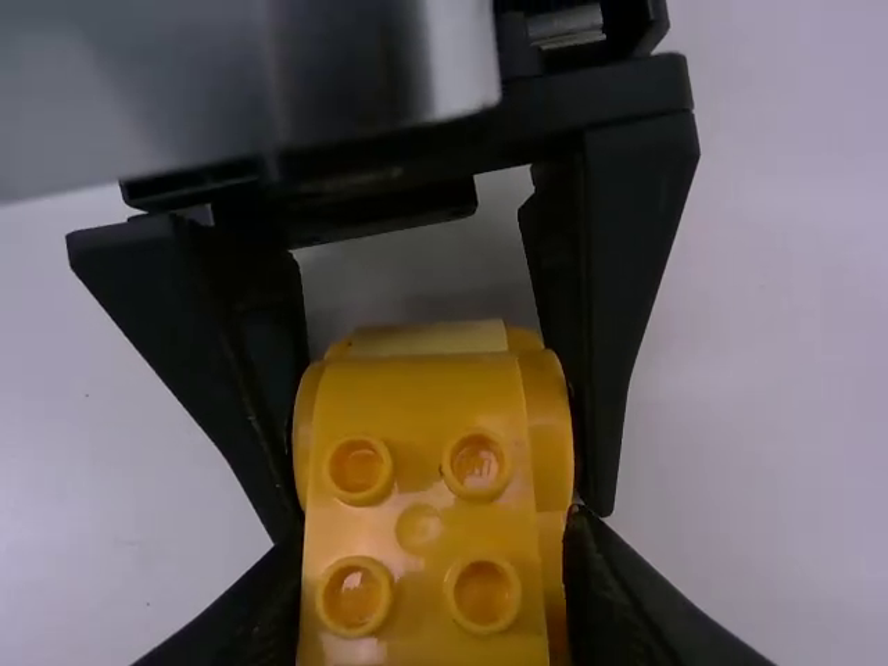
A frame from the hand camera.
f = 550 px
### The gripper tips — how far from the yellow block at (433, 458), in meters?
0.025 m

